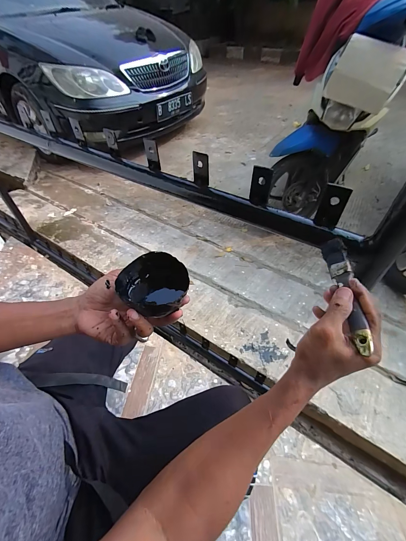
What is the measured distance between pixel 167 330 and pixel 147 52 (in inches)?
89.44

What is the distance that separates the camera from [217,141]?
2.51 meters

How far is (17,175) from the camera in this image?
7.003ft

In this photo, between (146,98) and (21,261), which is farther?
(146,98)

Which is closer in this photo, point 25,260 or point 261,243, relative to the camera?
point 25,260

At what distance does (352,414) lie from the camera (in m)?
0.84

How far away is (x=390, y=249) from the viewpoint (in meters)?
0.36

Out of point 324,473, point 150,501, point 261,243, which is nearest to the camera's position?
point 150,501

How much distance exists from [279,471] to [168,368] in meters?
0.45

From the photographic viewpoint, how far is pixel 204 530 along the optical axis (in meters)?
0.23

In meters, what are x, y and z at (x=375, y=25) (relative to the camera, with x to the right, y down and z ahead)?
(0.717, -1.010, 1.132)

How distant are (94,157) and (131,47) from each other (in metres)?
2.28

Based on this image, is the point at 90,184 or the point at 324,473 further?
the point at 90,184

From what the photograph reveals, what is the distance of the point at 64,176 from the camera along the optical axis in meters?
2.20

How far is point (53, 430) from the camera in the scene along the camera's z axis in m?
0.34

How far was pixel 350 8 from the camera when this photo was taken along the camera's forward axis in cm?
123.3

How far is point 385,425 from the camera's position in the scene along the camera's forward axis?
82.0 centimetres

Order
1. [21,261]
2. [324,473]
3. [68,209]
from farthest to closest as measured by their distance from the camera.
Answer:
[68,209], [21,261], [324,473]

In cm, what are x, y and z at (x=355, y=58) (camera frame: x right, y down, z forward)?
(63.7, -87.9, 112.8)

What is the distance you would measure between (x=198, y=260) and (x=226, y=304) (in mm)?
356

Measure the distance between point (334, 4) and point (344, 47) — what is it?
0.30 m

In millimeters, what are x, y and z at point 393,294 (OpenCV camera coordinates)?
(957, 125, 1284)

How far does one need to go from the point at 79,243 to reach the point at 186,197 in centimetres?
118.8
